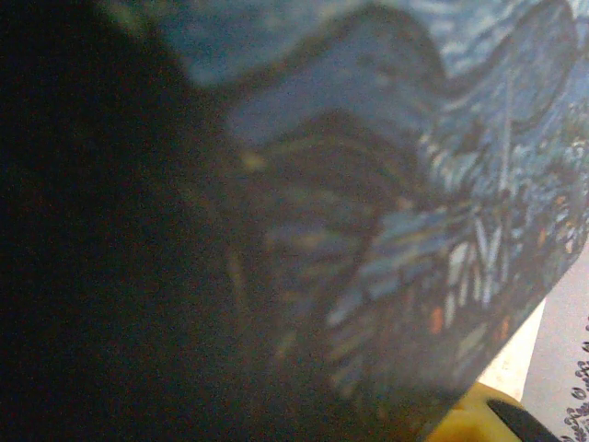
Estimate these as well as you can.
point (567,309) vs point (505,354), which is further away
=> point (567,309)
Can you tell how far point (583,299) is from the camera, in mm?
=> roughly 473 millimetres
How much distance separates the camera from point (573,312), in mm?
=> roughly 474 millimetres
